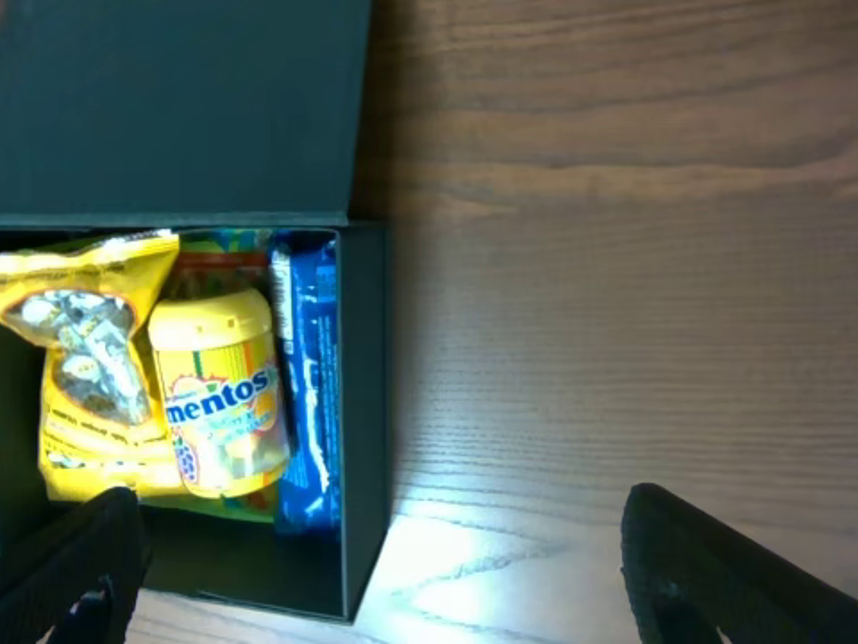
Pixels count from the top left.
Query: If the dark teal-green matte box located at 167,115 were knocked straight sideways toward the closer of the photo's left and right edges, which edge would it head for, right or left?
Result: Left
Query: Is it false that the dark teal-green matte box located at 167,115 sits left of the photo's centre?
Result: No
